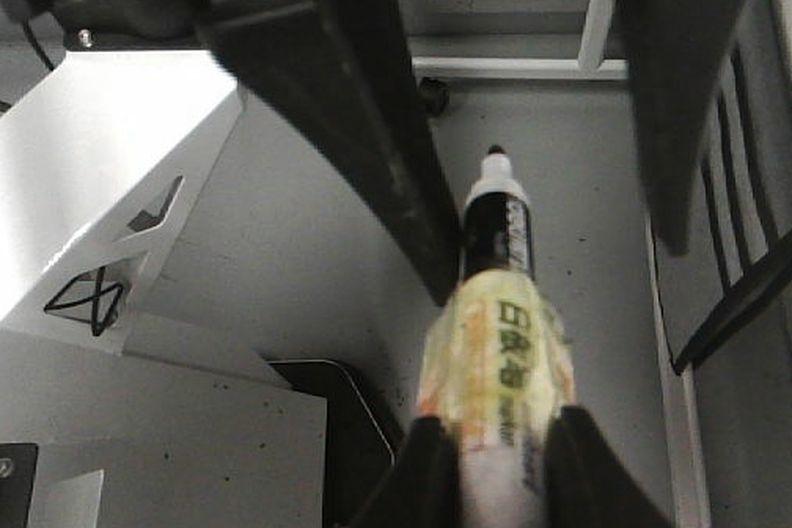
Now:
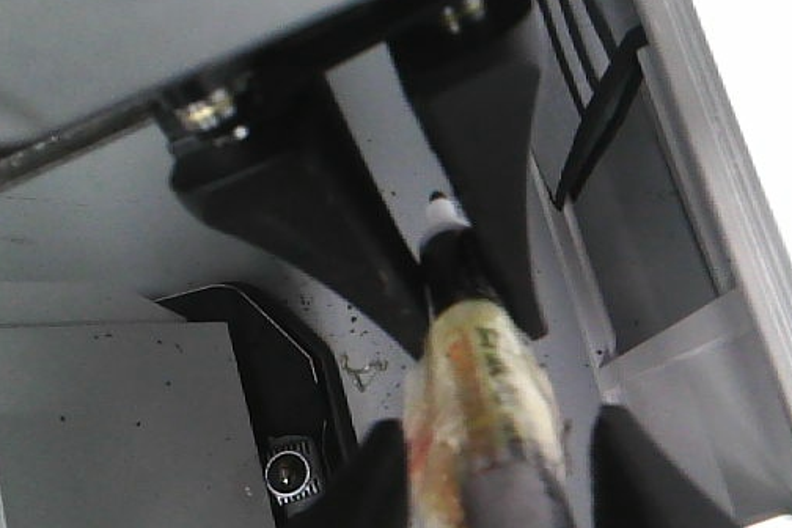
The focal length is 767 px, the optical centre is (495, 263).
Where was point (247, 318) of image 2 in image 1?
[345, 399]
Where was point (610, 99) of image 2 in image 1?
[759, 284]
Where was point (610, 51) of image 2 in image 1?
[771, 240]
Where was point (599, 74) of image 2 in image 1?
[753, 259]
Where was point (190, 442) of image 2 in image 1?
[266, 509]
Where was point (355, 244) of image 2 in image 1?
moved
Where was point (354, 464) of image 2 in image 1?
on the gripper
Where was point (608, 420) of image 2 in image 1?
on the gripper
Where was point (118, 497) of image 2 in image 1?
out of view
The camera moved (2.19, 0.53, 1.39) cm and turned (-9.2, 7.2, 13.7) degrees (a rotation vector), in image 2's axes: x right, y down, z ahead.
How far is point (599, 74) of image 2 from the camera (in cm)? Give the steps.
In image 1: (753, 259)
Lens distortion: small
With the camera's turn undone = (753, 259) rotated by (9.2, -7.2, -13.7) degrees = (631, 89)
Shift in x = 631 − 599 = 32 px
Pixels from centre = 631 − 495 = 136 px
Depth = (focal length × move right − pixels from centre × move ahead) / shift = (767 × 2.19 − 136 × 1.39) / 32 = (1679.73 − 189.04) / 32 = 1490.69 / 32 = 46.6 cm
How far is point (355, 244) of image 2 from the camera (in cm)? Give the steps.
In image 1: it moved, so can't triangulate
Depth ≈ 13.0 cm
